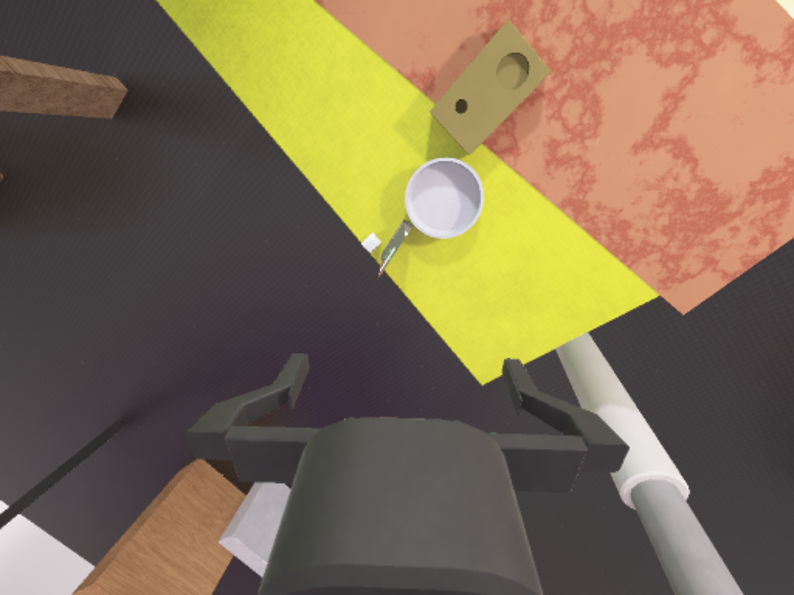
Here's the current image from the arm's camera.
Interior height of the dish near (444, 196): 0.6 inches
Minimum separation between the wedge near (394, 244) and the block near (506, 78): 4.0 inches
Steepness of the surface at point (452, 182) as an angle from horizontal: 0°
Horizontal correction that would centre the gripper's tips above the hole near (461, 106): 5.4 inches
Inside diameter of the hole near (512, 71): 1.2 inches
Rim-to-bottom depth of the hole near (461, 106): 0.4 inches
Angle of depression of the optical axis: 64°
